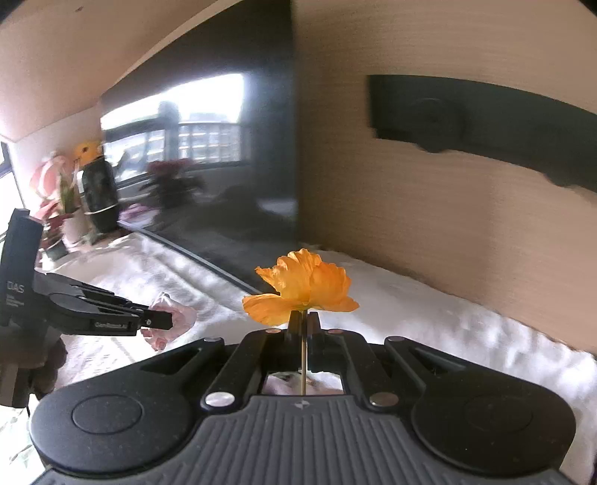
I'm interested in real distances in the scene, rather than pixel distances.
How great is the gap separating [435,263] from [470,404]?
1.163ft

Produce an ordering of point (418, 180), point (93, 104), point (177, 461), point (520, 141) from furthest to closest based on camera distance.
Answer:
point (93, 104) → point (418, 180) → point (520, 141) → point (177, 461)

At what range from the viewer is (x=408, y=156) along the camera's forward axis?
321 millimetres

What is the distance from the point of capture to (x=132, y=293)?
520mm

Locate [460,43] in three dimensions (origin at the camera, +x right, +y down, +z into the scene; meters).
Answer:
(0.180, -0.233, 0.203)

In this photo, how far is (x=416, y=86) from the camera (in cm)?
25.7

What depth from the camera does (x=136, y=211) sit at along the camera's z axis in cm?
63.8

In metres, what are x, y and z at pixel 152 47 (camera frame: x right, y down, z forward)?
(-0.451, -0.620, 0.579)

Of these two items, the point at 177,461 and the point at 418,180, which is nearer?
the point at 177,461

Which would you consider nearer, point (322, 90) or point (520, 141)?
point (520, 141)

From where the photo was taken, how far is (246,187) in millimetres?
342

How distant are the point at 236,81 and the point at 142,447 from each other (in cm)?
34.8

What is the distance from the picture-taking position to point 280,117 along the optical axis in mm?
267

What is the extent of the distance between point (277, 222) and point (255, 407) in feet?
0.945

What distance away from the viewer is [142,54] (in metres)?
0.616

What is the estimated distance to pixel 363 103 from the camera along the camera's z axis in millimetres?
322

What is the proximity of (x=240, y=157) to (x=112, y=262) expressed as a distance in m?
0.529

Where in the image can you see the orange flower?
[304, 285]
